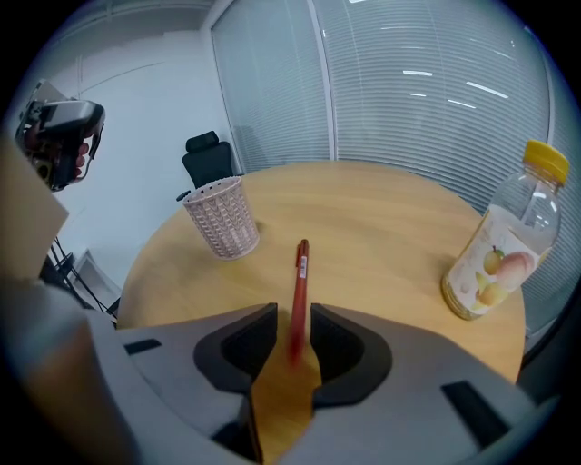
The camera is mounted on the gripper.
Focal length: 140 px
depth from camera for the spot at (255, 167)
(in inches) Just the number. 49.6
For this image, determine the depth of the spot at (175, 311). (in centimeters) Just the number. 12.9
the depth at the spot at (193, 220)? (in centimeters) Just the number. 15.2
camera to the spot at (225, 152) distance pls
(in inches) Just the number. 47.8
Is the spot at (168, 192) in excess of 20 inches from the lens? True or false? True.
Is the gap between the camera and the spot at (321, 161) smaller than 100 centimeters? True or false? True.
